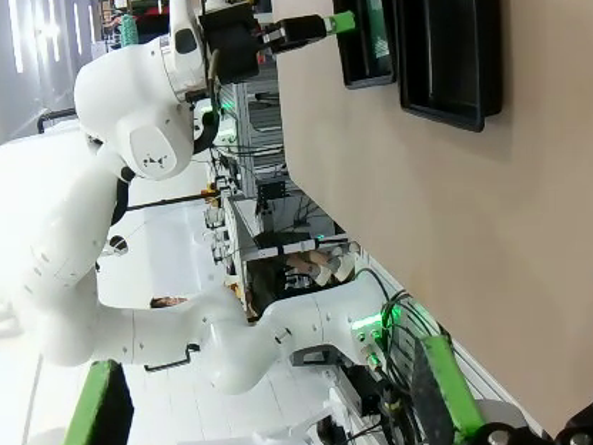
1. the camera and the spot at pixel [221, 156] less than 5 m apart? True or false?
true
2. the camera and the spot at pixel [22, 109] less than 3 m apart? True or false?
false
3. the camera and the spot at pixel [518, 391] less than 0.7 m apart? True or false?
true
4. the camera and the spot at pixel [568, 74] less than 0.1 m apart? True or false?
false
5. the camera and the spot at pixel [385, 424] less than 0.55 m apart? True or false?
false
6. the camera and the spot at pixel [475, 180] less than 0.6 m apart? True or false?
true
